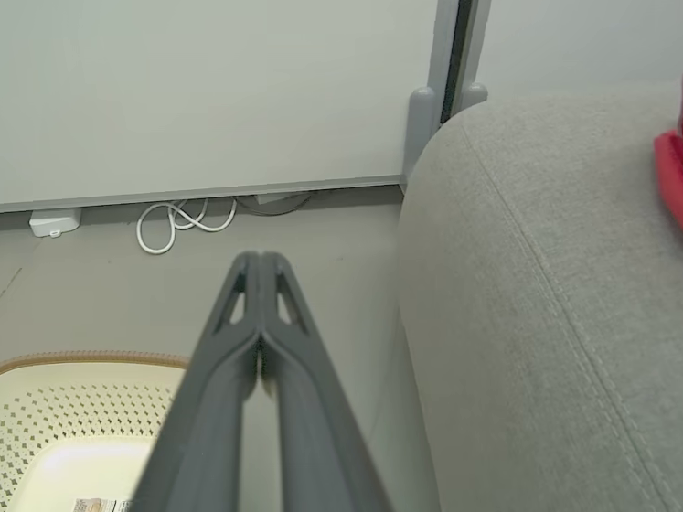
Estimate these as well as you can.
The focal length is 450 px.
Which one is closer to the lens, the surface at (621, 129) or the surface at (664, 417), in this image?
=> the surface at (664, 417)
Which one is closer to the lens, the surface at (98, 362) or the surface at (398, 187), in this image?
=> the surface at (98, 362)
How far off is the surface at (664, 417) from the surface at (621, 129)? No need to be exact.
=> around 24 cm
What depth would a depth sensor at the camera report for the surface at (342, 150)? No need to be exact.
=> around 79 cm
Has the surface at (271, 145) got more than 60 cm of space between it and the camera? (yes/no)
=> yes
Camera-to-surface at (20, 57) range? No need to be exact.
=> around 60 cm
Estimate the distance that separates the surface at (98, 362) and the surface at (20, 57). No need to be exact.
=> around 51 cm
